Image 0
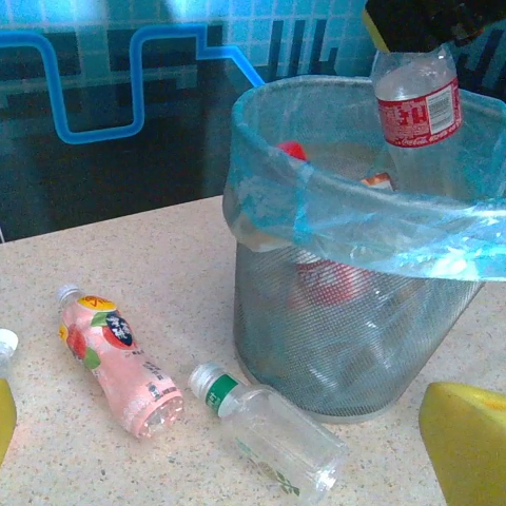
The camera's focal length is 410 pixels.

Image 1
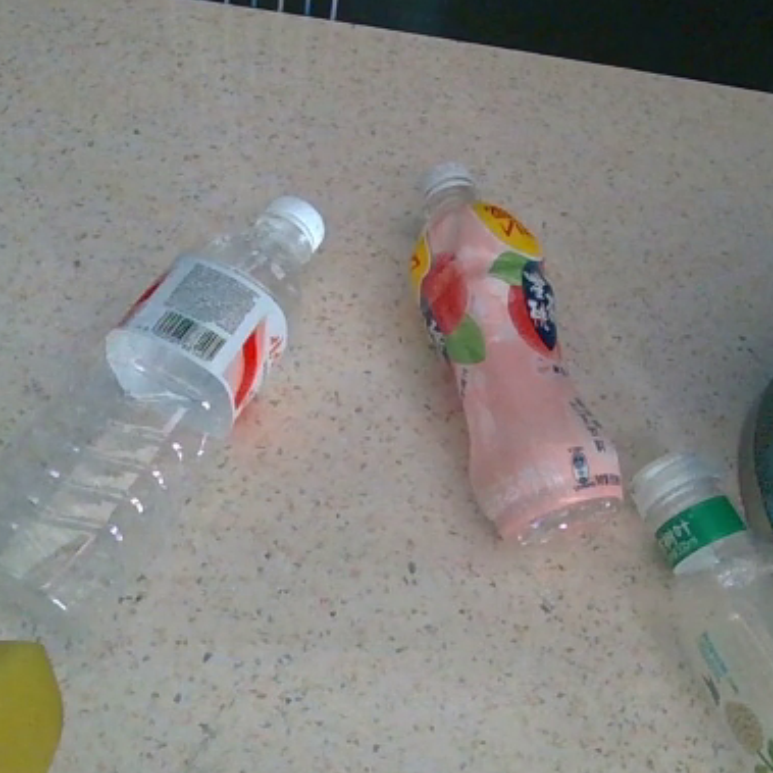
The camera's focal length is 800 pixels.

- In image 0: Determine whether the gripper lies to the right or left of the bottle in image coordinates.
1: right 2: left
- 1
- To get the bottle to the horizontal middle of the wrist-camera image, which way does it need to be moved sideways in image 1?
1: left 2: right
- 1
